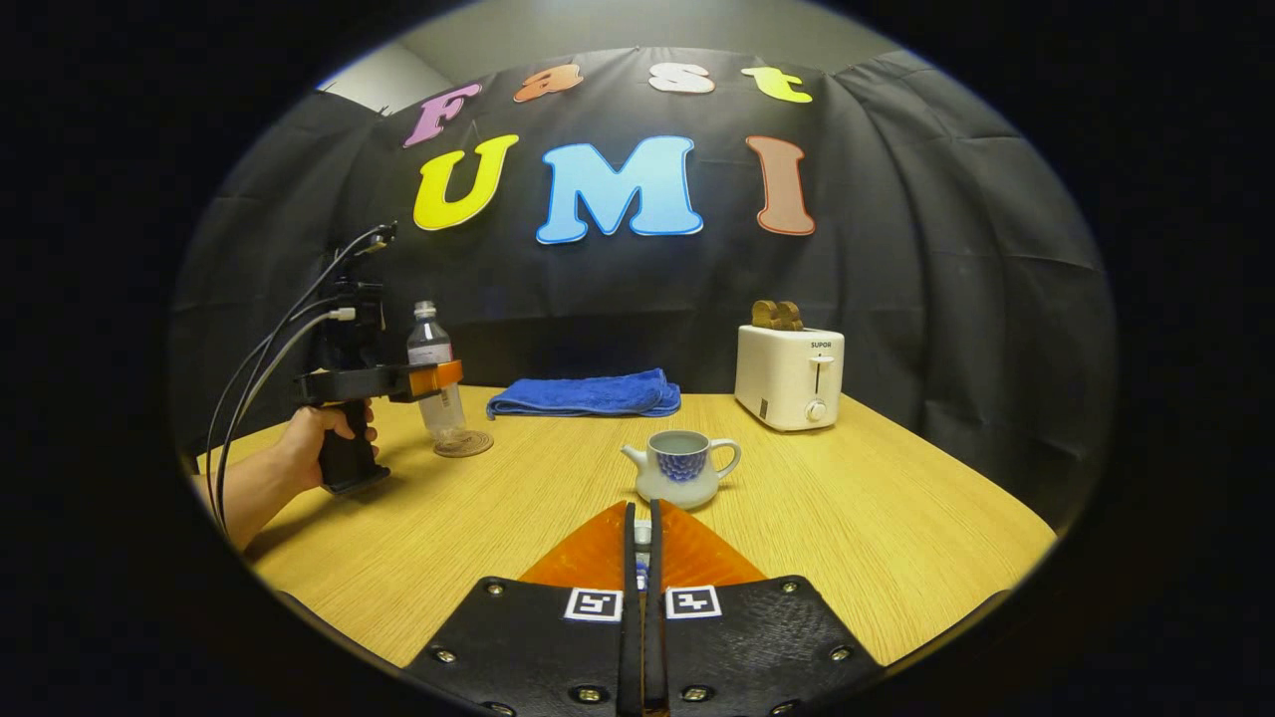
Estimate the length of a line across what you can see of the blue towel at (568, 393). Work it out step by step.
Actual span ≈ 34.9 cm
Endpoints: (497, 395), (679, 392)
Span in pixels = √((679 − 497)² + (395 − 392)²) = 182 px
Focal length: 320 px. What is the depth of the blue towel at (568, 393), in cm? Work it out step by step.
Depth = focal length × actual span ÷ span in pixels = 320 × 34.9 ÷ 182 = 61.4 cm
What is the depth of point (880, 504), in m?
0.221
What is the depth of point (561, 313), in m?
0.655
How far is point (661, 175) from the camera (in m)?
0.572
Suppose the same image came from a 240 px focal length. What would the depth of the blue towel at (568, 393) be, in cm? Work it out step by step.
Depth = focal length × actual span ÷ span in pixels = 240 × 34.9 ÷ 182 = 46.0 cm
